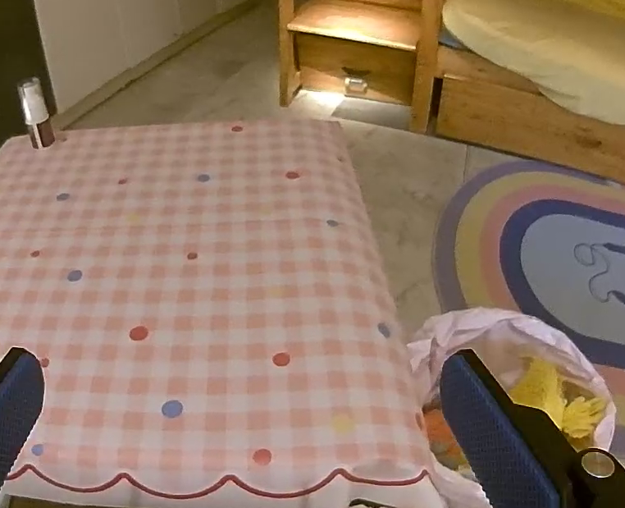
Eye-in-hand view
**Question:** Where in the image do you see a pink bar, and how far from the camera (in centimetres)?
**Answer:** Not in view.

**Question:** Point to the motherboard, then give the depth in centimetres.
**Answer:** Not in this picture.

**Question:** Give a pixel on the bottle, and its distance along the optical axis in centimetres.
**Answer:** column 38, row 123, 55.9 cm

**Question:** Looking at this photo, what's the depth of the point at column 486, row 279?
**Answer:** ~104.0 cm.

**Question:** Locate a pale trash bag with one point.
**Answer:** column 522, row 382

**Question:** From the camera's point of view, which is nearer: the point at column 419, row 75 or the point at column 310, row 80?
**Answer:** The point at column 419, row 75.

